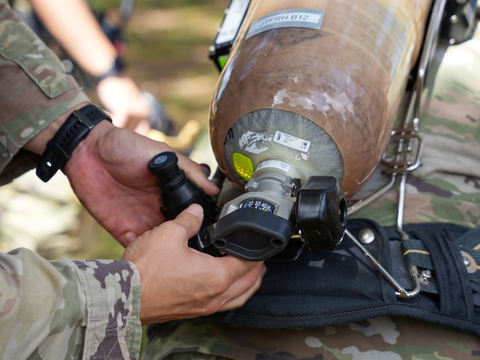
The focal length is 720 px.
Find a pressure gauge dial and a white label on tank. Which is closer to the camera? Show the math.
Pressure gauge dial: at (257, 204), depth ≈ 66.9 cm
White label on tank: at (287, 20), depth ≈ 74.6 cm
Comparison: 66.9 < 74.6
Answer: pressure gauge dial
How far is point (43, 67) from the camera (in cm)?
90.7
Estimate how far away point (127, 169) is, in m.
0.88
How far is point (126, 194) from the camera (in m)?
0.92
